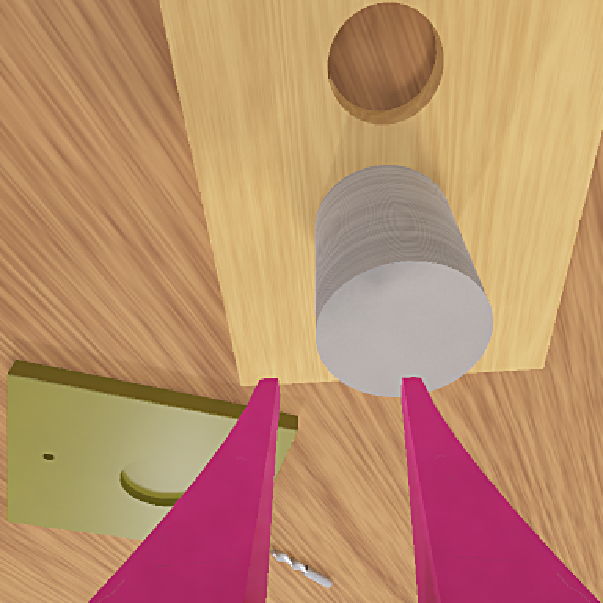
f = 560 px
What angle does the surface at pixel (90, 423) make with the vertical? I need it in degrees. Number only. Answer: 90
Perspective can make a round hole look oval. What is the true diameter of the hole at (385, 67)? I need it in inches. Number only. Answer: 1.5
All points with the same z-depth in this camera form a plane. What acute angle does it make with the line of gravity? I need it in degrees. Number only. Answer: 53
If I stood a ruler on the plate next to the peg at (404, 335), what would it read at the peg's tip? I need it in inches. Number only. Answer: 2.5
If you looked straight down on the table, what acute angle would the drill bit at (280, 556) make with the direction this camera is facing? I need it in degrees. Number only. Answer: 43
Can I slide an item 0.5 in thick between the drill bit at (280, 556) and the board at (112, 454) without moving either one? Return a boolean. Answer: True
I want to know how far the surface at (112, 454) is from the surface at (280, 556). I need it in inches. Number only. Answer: 5.8
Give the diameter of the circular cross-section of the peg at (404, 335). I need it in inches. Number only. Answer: 2.1
